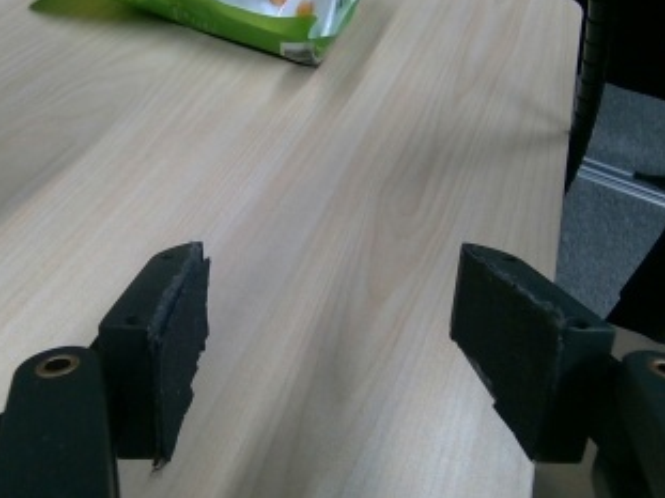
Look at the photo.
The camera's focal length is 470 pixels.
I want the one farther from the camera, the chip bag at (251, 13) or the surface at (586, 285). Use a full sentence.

Between the chip bag at (251, 13) and the surface at (586, 285), the more distant from the lens is the surface at (586, 285).

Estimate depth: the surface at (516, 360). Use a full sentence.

The distance from the camera to the surface at (516, 360) is 8.4 cm.

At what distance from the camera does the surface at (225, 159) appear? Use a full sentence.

The surface at (225, 159) lies at roughly 22.5 cm from the camera.

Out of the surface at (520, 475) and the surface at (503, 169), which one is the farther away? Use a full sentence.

Of the surface at (520, 475) and the surface at (503, 169), the more remote from the camera is the surface at (503, 169).

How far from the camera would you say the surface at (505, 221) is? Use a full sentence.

The surface at (505, 221) has a depth from the camera of 22.9 cm.

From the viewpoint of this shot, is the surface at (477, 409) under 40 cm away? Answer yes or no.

Yes.

